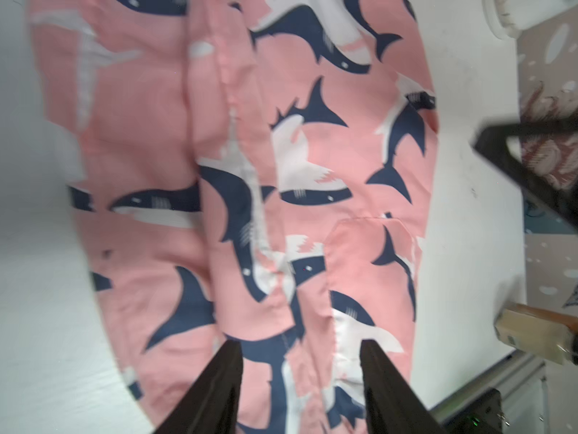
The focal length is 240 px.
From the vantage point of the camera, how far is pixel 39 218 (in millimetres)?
157

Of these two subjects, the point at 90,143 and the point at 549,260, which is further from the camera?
the point at 549,260

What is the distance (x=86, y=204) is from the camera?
0.166 meters

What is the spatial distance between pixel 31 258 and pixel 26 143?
0.065 metres

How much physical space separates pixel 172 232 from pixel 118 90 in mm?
97

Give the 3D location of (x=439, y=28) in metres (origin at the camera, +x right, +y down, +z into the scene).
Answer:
(0.220, -0.258, 0.335)

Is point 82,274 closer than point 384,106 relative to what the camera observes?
Yes

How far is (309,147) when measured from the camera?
21.3 centimetres

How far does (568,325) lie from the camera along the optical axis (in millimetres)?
341

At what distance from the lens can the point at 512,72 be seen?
1.467 feet

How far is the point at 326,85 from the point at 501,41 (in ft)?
1.555

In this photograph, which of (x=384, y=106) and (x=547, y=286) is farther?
(x=547, y=286)

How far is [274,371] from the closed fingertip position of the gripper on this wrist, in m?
0.116

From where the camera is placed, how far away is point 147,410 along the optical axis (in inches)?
6.95

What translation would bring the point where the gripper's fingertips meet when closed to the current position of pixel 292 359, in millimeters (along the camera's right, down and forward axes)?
(-3, 57, 100)

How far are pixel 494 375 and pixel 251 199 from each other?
50.8cm

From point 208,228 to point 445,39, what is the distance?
42.2 centimetres

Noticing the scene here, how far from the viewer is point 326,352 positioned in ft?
0.719

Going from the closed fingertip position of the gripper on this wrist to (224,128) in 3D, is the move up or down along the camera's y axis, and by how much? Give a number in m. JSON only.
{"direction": "up", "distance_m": 0.111}

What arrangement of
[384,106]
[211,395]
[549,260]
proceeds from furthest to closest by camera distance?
[549,260]
[384,106]
[211,395]

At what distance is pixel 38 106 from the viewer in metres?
0.156

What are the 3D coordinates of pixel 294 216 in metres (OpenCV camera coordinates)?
(0.005, -0.001, 0.215)

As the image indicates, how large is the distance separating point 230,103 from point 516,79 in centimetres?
59.6

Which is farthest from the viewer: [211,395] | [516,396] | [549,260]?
[549,260]

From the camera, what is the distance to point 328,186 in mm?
222

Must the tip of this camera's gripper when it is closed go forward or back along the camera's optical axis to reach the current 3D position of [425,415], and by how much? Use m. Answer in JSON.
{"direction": "back", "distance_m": 0.036}

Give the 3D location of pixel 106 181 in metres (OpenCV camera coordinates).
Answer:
(-0.122, -0.023, 0.170)
